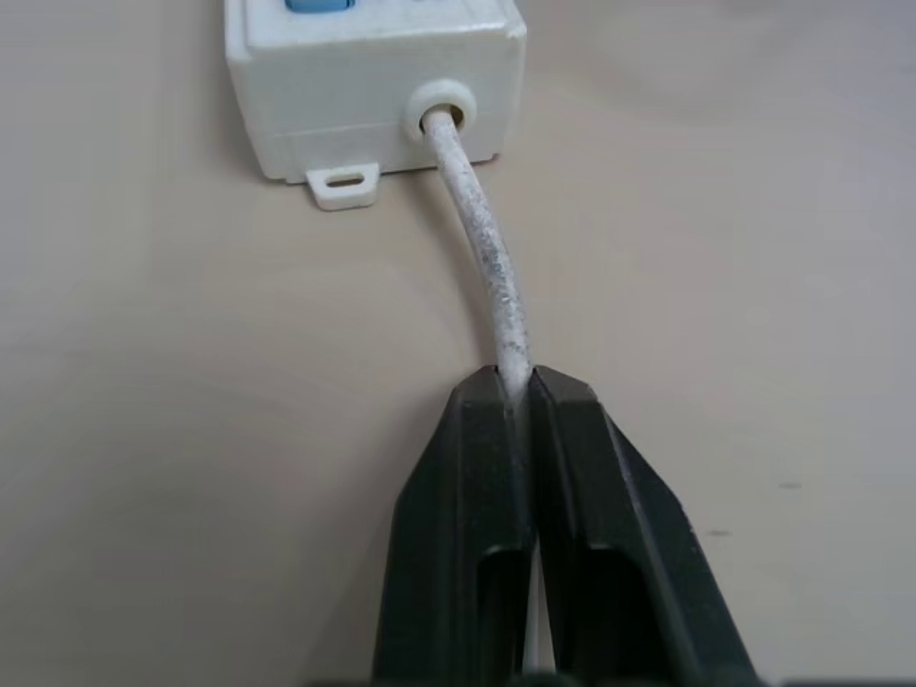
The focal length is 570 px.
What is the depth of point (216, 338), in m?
0.11
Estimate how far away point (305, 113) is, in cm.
11.1
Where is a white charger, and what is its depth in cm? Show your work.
Position in the image: (338, 79)
Opposite edges: (241, 105), (517, 105)
Size in pixels = 517 − 241 = 276 px
True size ≈ 5.6 cm
Distance = focal length × true size ÷ size in pixels = 570 × 5.6 ÷ 276 = 11.6 cm
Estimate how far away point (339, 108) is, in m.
0.11
